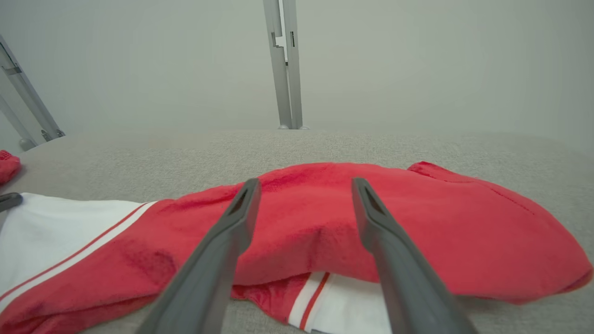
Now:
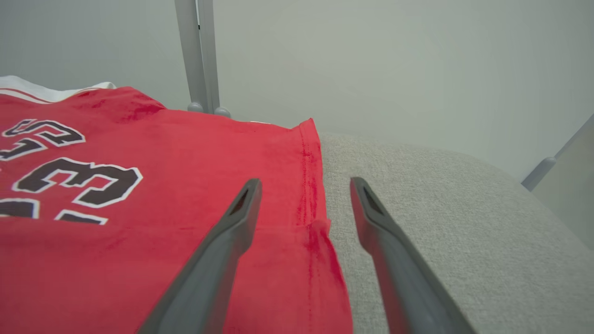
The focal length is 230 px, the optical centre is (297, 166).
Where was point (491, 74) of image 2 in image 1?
[550, 62]
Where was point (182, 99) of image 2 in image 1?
[273, 123]
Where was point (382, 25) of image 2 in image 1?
[437, 38]
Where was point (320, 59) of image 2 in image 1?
[384, 74]
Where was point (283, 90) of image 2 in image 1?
[353, 104]
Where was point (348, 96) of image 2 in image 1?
[411, 101]
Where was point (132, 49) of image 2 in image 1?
[238, 90]
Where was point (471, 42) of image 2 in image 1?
[523, 37]
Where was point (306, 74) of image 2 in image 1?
[373, 88]
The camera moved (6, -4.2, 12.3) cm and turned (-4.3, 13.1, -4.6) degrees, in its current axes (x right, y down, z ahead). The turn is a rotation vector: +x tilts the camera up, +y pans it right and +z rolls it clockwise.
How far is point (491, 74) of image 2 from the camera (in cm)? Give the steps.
Match in image 1: (550, 62)
Lens distortion: too large to triangulate
Depth ≈ 49.7 cm
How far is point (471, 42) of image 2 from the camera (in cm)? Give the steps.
Match in image 1: (523, 37)
Lens distortion: too large to triangulate
Depth ≈ 46.0 cm
